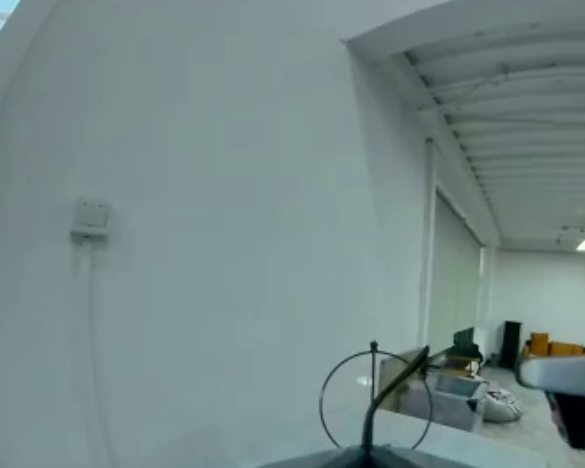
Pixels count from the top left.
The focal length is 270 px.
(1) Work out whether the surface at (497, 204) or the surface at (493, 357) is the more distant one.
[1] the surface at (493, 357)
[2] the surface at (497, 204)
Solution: 1
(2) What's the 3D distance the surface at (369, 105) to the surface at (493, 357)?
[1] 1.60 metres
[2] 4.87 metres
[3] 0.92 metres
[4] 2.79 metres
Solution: 2
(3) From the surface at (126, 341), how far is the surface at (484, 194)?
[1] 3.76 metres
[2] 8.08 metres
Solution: 1
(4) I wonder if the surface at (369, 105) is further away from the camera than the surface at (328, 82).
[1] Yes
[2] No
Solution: 1
